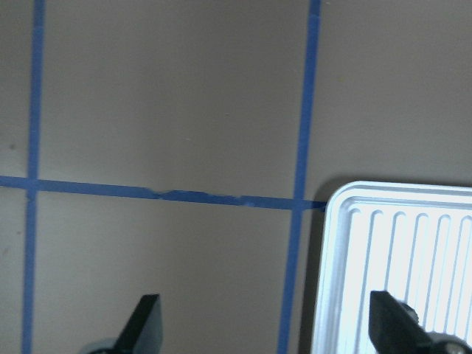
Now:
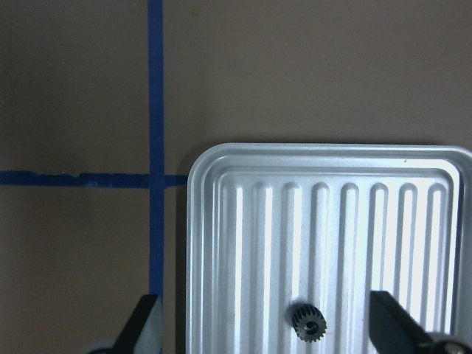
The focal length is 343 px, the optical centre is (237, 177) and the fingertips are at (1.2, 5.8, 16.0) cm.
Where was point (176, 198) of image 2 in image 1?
[311, 218]
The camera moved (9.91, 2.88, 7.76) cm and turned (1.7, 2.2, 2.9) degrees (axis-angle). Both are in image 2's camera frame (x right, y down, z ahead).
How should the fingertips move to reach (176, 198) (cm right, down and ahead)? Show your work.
Match in image 1: (311, 218)
Lens distortion: small
With the camera's turn undone = (311, 218) rotated by (-1.7, -2.2, -2.9) degrees = (300, 225)
Disparity in x = 300 - 176 = 124 px
Pixels from centre = 300 - 237 = 63 px
Depth = (focal length × move right - pixels from centre × move ahead) / disparity = (343 × 9.91 - 63 × 7.76) / 124 = (3399.13 - 488.88) / 124 = 2910.25 / 124 = 23.5 cm
Right of the camera = (x - centre x) × depth / focal length = (176 - 237) × 23.5 / 343 = -4.2 cm
Down from the camera = (y - centre y) × depth / focal length = (198 - 177) × 23.5 / 343 = 1.4 cm
Offset = (right, down, depth) - fingertips = (-4.2, 1.4, 23.5) - (1.2, 5.8, 16.0) = (-5.4, -4.4, 7.5) cm
Between the fingers? no
